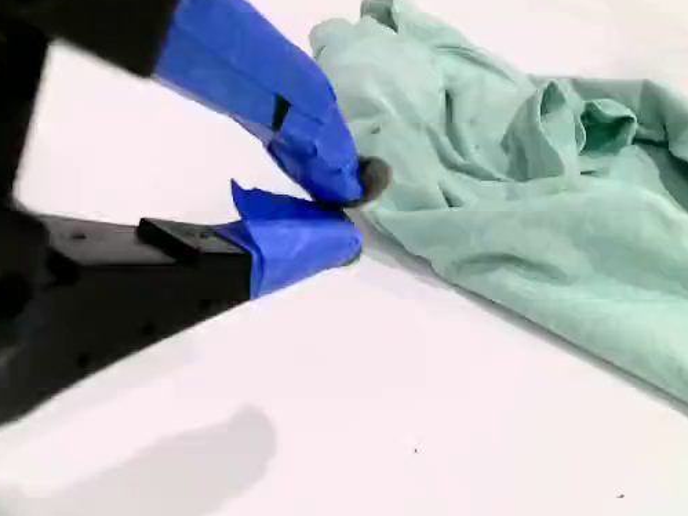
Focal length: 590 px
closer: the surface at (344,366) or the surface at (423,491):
The surface at (423,491)
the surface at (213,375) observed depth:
0.179m
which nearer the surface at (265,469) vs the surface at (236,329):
The surface at (265,469)
